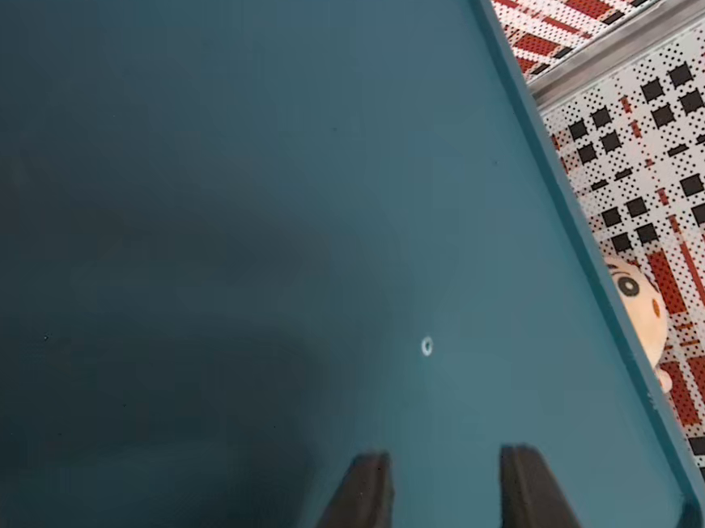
### From point column 121, row 190, how far is the cabinet at column 162, row 196?
0.006 m.

### Which is further into the scene, point column 467, row 420 or the cabinet at column 162, row 196?
Point column 467, row 420.

### Between point column 467, row 420 and point column 596, row 195, how far is it?
0.581 m.

### Distance of point column 67, row 43 from the lens?
0.096 m.

### Point column 596, row 195 closer than point column 415, row 82? Return a boolean.
False

### How much distance separates the camera from point column 477, row 306?
0.142 m.

### Distance of point column 402, row 412 from the lens?
0.118 m.

### Report the point-to-point distance between point column 477, row 306 and point column 415, row 82.
0.061 m.

